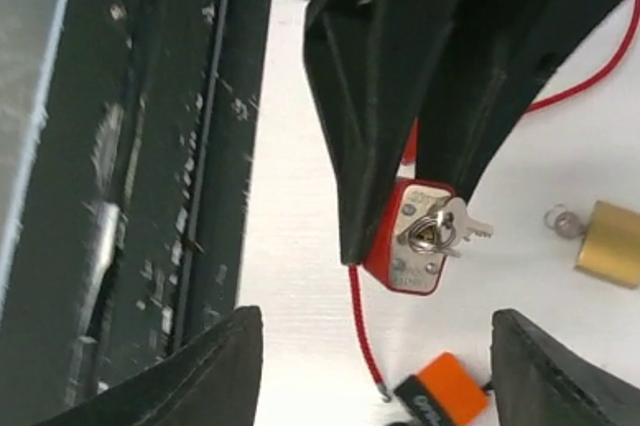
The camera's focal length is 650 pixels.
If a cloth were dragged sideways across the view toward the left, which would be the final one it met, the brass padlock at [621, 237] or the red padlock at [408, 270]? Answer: the red padlock
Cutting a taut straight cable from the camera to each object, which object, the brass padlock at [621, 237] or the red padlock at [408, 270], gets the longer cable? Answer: the brass padlock
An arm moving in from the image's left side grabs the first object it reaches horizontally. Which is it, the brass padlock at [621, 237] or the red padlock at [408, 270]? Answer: the red padlock
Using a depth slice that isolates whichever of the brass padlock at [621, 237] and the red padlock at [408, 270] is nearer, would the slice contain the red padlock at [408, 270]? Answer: yes
